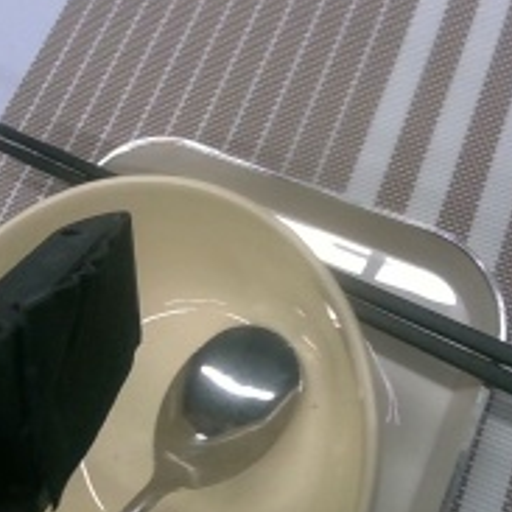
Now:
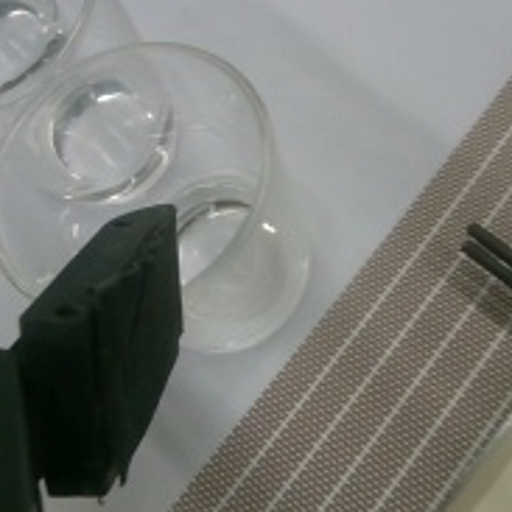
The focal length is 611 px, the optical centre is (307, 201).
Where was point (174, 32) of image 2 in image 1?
out of view
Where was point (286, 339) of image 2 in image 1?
out of view
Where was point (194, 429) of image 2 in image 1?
out of view
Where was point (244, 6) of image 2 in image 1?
out of view
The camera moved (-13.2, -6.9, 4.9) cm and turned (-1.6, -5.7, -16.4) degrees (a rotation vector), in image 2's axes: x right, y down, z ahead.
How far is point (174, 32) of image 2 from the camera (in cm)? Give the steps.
In image 1: out of view, so can't triangulate
Depth ≈ 26.6 cm
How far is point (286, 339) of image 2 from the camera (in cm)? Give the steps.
In image 1: out of view, so can't triangulate
Depth ≈ 20.9 cm
